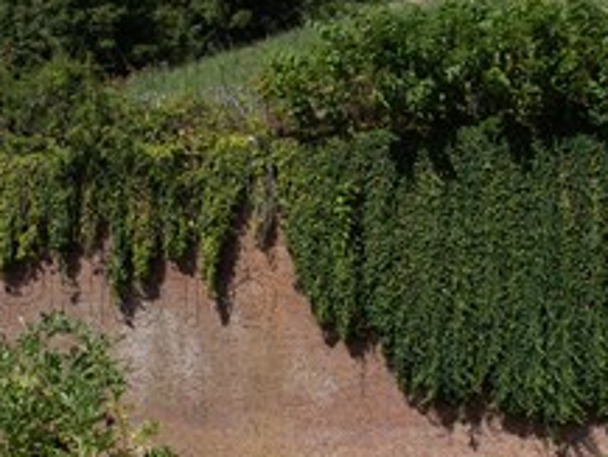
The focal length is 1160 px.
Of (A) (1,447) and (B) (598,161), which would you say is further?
(B) (598,161)

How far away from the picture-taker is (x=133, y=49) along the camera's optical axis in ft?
110

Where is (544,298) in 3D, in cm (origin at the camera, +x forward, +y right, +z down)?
(1069, 218, 63)

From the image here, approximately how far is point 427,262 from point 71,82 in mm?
3994

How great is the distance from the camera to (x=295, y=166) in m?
11.0

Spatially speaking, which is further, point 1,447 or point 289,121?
point 289,121

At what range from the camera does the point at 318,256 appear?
10.9 m

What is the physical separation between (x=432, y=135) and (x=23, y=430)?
23.4 feet

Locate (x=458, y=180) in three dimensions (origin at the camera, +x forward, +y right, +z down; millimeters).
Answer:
(10781, 1421, -447)

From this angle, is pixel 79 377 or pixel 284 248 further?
pixel 284 248

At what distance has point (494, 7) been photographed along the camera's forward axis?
1068 centimetres

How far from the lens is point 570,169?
10.7m

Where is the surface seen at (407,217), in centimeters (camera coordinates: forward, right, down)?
(1084, 96, -11)

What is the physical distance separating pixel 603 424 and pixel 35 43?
24.6 m

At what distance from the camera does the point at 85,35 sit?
32.4 m

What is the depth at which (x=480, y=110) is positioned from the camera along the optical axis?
35.4 feet

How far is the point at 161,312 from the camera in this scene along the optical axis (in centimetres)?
1130

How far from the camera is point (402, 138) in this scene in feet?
35.6

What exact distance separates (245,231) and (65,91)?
91.8 inches

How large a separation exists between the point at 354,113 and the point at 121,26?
23532 mm

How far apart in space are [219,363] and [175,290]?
82cm
